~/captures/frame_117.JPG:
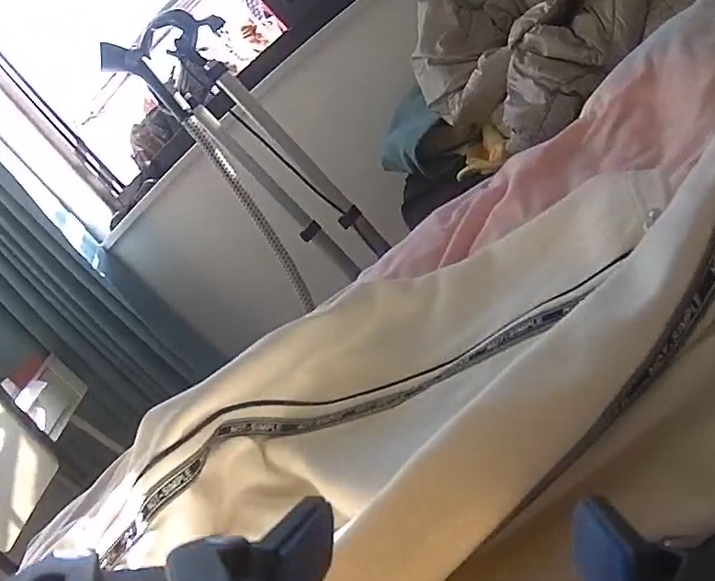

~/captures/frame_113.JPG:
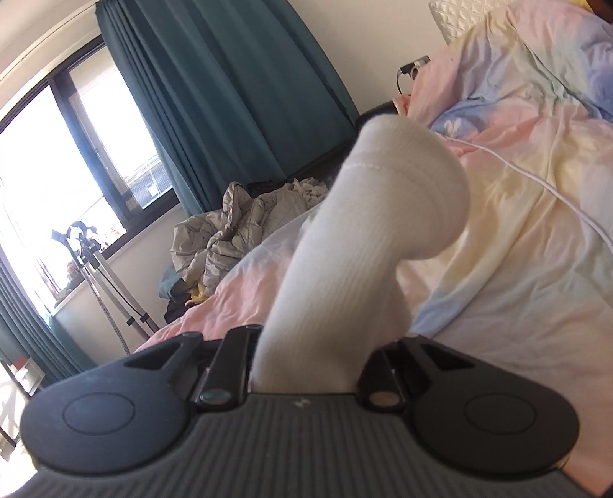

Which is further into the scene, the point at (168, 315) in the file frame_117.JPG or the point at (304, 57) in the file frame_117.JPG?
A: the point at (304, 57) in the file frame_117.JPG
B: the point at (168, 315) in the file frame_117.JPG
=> B: the point at (168, 315) in the file frame_117.JPG
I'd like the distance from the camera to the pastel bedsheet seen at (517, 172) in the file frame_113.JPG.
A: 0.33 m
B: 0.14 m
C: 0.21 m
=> A: 0.33 m
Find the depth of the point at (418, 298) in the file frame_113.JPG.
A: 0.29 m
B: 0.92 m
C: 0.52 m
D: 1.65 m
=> A: 0.29 m
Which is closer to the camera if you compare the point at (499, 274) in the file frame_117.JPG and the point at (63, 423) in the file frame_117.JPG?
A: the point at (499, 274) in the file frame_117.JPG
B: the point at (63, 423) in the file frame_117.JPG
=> A: the point at (499, 274) in the file frame_117.JPG
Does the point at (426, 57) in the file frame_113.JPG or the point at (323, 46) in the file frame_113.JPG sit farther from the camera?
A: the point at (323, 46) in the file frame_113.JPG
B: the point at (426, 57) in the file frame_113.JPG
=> A: the point at (323, 46) in the file frame_113.JPG
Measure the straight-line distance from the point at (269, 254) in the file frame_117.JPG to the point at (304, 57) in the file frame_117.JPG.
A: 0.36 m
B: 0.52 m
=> B: 0.52 m
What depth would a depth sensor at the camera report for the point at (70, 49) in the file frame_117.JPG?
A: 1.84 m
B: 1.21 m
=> A: 1.84 m
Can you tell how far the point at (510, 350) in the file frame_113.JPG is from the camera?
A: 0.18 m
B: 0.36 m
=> A: 0.18 m
